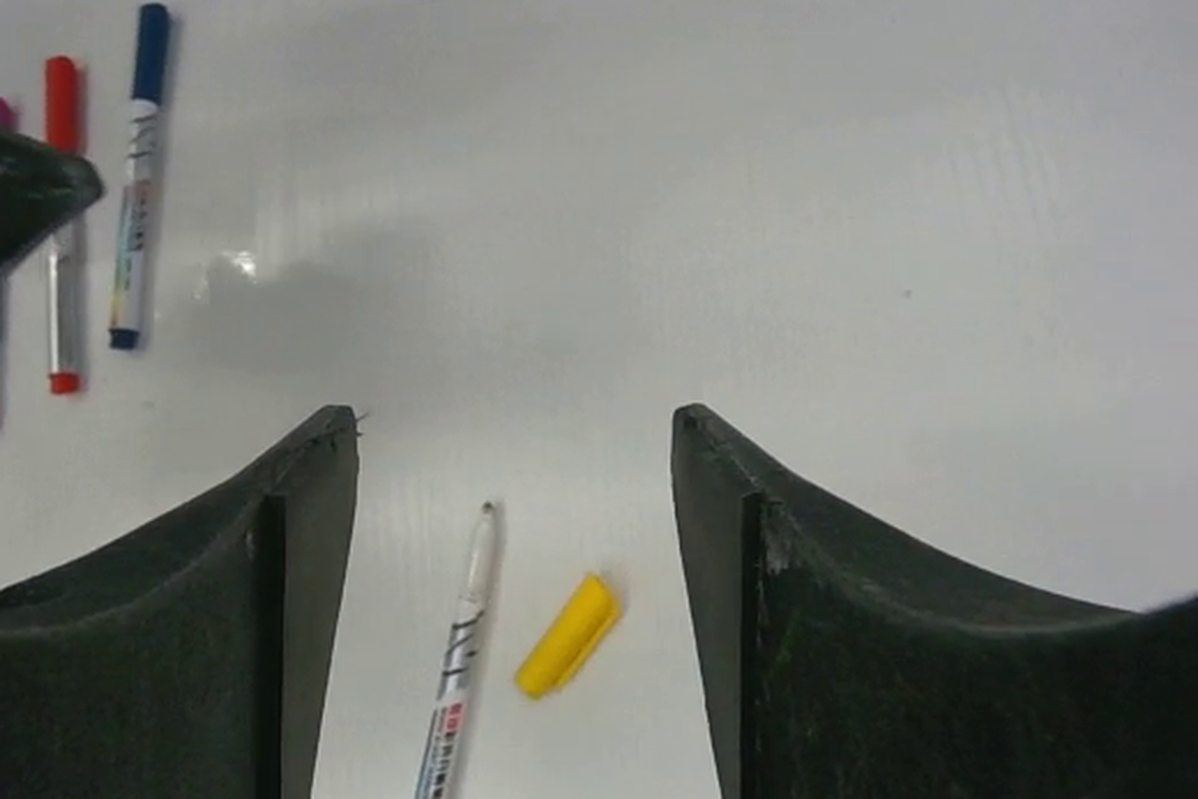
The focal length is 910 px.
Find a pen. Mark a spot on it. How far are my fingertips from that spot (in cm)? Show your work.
Where the fingertips would meet: at (512, 426), depth ≈ 15.0 cm
Pen: at (153, 24), depth ≈ 36.3 cm
Forward = object depth - fingertip depth = 36.3 - 15.0 = 21.3 cm
Right of the fingertips ≈ -14.7 cm
Down from the fingertips ≈ -13.9 cm
Distance = √(forward² + right² + down²) = √(21.3² + (-14.7)² + (-13.9)²) = 29.4 cm
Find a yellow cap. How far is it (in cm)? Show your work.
Location: (593, 611)
Edge pixels: (530, 696), (608, 588)
Apparent size = √((608 - 530)² + (696 - 588)²) = 133 px
Real size ≈ 4.1 cm
Distance = focal length × real size / apparent size = 910 × 4.1 / 133 = 28.1 cm
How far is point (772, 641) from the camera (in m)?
0.090
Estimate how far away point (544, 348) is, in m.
0.303
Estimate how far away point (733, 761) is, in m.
0.107
